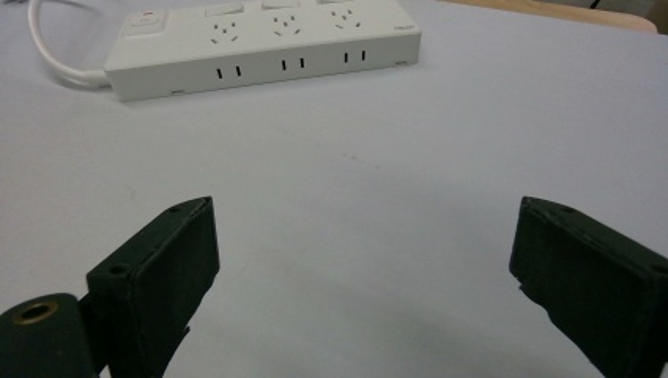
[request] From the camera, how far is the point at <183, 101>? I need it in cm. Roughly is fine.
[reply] 23 cm
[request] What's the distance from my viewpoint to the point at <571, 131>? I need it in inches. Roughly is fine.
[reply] 8 in
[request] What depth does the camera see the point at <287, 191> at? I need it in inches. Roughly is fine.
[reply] 7 in
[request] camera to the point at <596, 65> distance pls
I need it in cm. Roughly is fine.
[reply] 25 cm
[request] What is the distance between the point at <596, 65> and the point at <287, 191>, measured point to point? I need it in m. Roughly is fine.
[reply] 0.25 m
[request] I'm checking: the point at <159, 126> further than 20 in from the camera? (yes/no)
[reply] No
